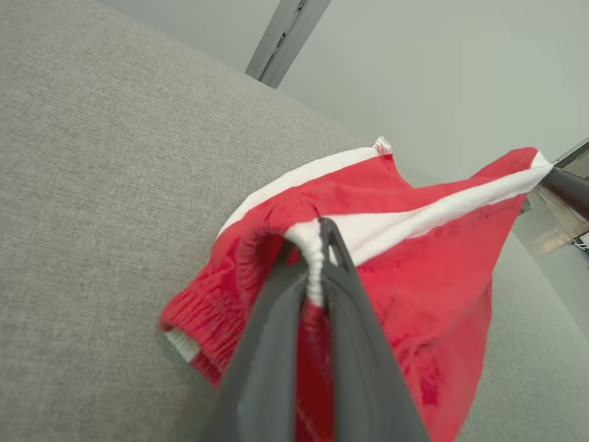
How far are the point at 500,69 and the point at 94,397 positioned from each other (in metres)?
0.907

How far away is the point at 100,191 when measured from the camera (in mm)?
151

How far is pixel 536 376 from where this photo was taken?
287 millimetres

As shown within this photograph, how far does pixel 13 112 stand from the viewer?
15.0 centimetres

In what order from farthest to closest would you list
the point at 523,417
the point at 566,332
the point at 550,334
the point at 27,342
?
the point at 566,332 → the point at 550,334 → the point at 523,417 → the point at 27,342

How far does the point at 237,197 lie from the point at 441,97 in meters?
0.718

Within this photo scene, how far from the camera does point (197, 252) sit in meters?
0.162

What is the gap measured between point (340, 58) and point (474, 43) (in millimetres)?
302

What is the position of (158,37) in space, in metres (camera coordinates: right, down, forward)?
(-0.133, -0.180, 0.285)

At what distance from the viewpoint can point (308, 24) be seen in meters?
0.558

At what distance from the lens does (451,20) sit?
57.4 cm

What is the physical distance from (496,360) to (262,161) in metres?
0.269

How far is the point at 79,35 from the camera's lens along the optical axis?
0.213 m

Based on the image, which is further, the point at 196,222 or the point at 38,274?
the point at 196,222

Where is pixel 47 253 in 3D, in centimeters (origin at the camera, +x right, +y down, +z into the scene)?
(-10.3, 1.4, 12.5)

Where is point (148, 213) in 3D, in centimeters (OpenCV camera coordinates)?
(-7.7, -0.4, 15.9)

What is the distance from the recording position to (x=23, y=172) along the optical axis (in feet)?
0.448

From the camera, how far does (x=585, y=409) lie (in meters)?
0.313

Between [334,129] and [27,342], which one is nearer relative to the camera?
[27,342]

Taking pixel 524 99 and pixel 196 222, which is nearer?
pixel 196 222

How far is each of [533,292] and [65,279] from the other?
542 mm

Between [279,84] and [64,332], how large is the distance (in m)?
0.635

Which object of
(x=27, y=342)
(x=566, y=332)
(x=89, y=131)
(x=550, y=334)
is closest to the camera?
(x=27, y=342)
